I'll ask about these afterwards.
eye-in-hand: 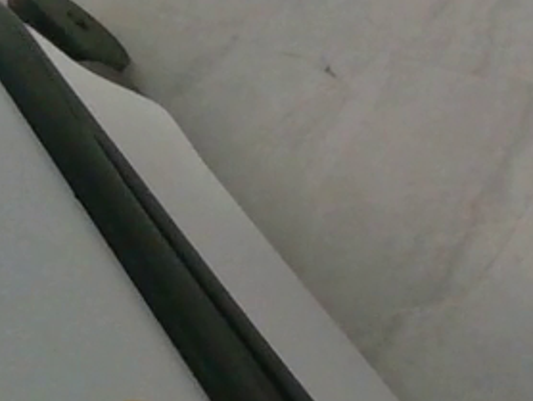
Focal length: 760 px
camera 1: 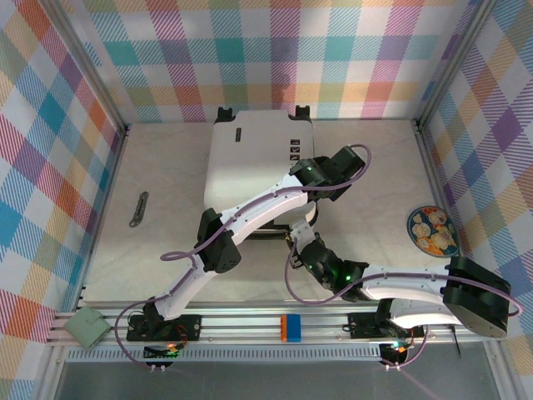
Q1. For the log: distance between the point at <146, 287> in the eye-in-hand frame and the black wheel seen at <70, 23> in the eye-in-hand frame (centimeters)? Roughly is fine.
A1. 21 cm

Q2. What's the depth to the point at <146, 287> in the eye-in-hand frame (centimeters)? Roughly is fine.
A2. 18 cm

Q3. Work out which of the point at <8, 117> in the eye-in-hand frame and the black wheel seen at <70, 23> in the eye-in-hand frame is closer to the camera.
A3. The point at <8, 117> in the eye-in-hand frame

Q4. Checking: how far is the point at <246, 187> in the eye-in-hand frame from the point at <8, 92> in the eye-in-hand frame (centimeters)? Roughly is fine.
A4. 13 cm

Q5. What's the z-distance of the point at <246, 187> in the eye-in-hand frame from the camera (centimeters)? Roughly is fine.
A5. 33 cm

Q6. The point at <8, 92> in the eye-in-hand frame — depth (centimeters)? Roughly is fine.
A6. 21 cm

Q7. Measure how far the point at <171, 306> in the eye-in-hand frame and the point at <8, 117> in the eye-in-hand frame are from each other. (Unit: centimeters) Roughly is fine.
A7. 6 cm

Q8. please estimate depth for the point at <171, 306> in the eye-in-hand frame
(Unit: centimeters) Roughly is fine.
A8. 18 cm

